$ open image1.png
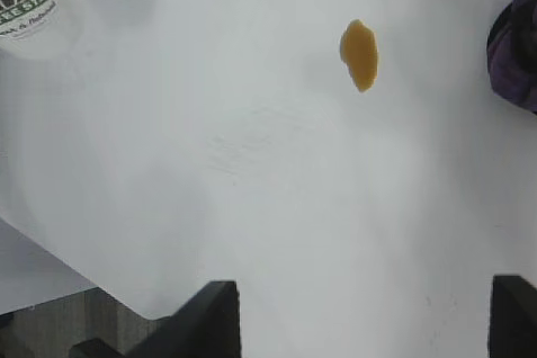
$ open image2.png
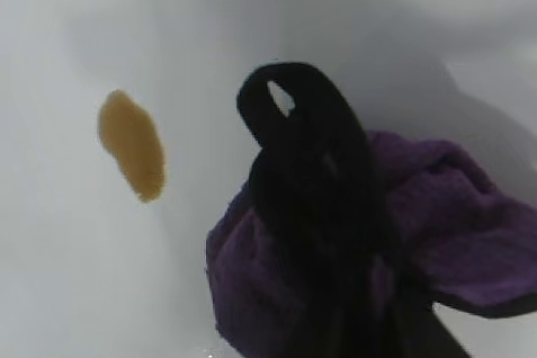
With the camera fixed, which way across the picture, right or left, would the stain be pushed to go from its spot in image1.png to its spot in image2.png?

left

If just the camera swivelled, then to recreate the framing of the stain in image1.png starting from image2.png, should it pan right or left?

left

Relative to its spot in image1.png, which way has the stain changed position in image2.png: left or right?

left

